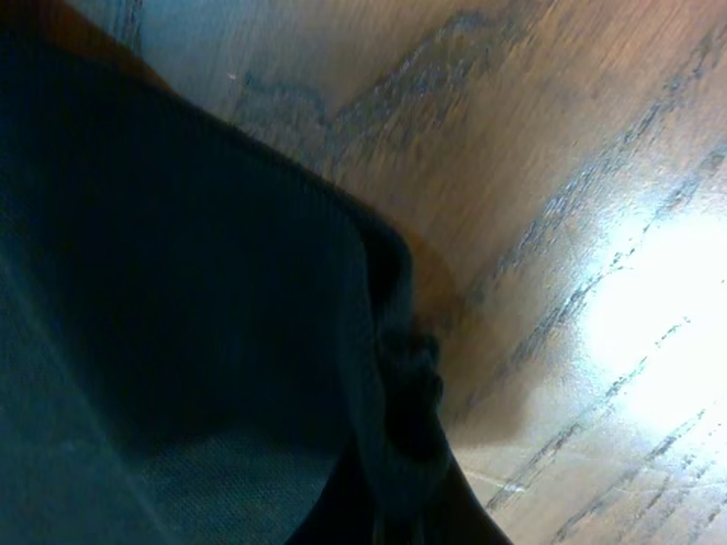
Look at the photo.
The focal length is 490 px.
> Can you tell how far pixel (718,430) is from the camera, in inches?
3.3 inches.
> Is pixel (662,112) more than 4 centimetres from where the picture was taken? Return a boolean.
True
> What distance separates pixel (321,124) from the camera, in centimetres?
7.8 centimetres.
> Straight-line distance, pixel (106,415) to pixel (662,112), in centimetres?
11.5 centimetres.
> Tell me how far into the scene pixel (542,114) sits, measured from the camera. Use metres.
0.071 metres.
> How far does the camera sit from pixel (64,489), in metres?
0.115 metres.
